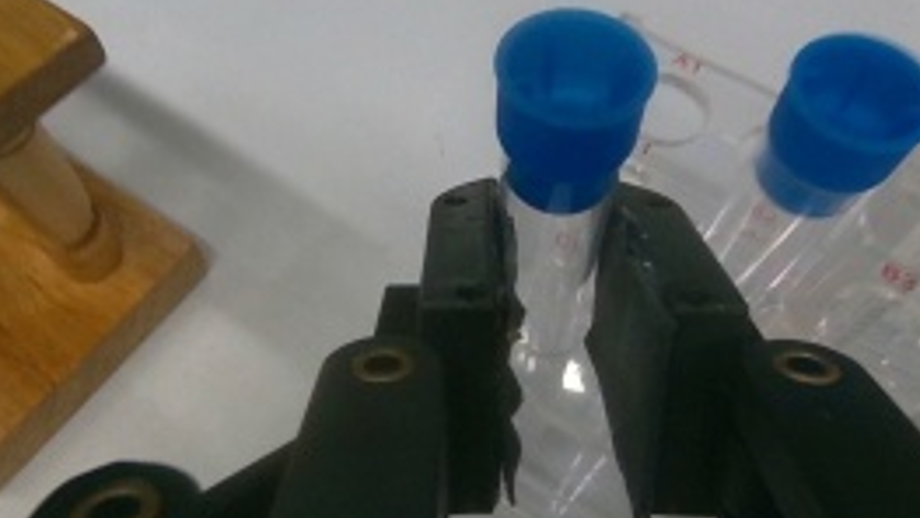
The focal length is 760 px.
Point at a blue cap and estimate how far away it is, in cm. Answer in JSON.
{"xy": [575, 61], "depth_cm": 7.1}
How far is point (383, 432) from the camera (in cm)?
6.2
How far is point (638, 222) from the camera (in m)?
0.091
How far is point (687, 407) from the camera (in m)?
0.076
